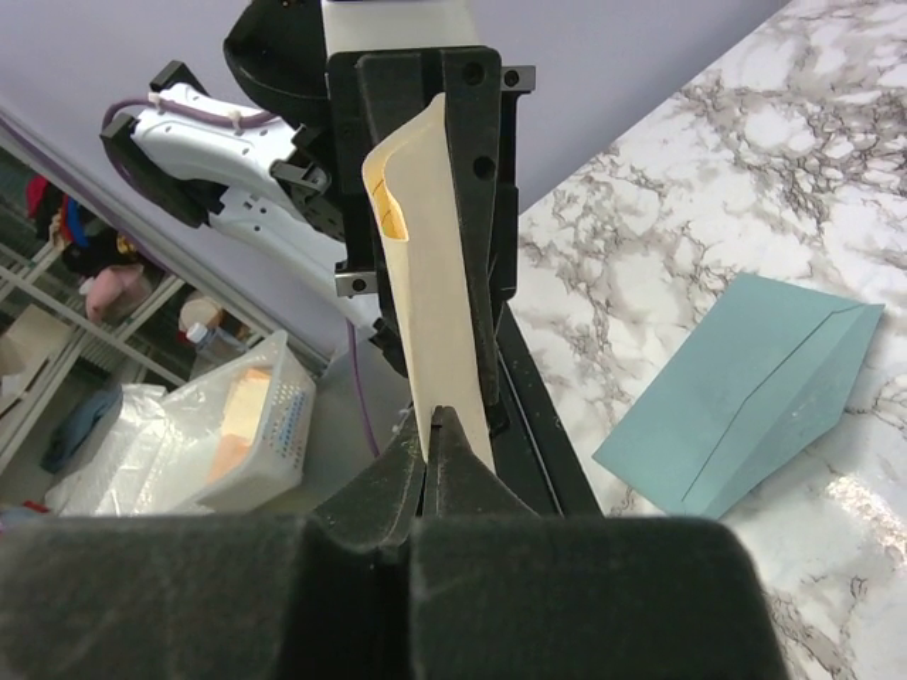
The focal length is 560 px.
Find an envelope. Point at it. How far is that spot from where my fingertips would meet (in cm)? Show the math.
Where the fingertips would meet: pixel (434, 416), depth ≈ 14.9 cm
Envelope: pixel (760, 378), depth ≈ 43.9 cm
Forward = object depth − fingertip depth = 43.9 − 14.9 = 29.0 cm
Right of the fingertips ≈ 24.7 cm
Down from the fingertips ≈ 0.9 cm
Straight-line distance = √(forward² + right² + down²) = √(29.0² + 24.7² + 0.9²) = 38.1 cm
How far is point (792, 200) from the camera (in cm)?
52.2
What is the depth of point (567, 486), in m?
0.497
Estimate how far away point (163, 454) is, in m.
0.935
